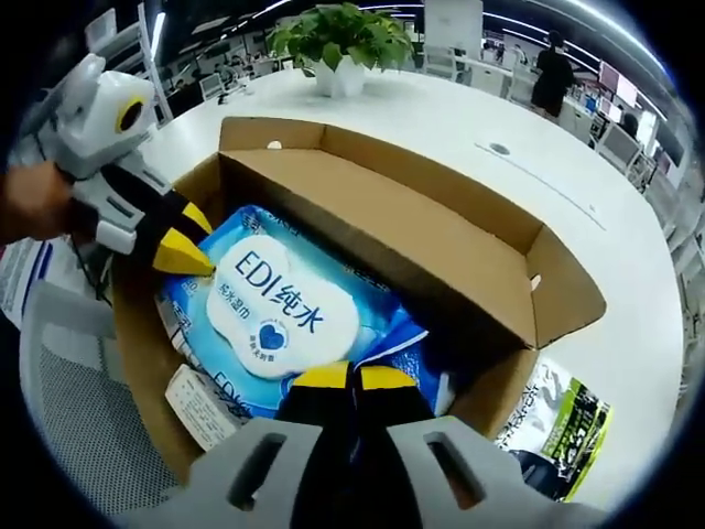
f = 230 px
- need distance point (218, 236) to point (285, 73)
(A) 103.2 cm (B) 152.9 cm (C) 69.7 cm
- B
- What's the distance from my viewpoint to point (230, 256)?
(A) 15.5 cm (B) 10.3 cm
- A
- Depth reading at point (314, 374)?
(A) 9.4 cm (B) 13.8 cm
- A
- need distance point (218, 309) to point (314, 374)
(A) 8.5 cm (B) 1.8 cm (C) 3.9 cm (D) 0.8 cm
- A
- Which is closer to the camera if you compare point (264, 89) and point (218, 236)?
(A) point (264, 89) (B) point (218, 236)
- B
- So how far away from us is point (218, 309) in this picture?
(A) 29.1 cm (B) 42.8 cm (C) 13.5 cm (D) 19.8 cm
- C
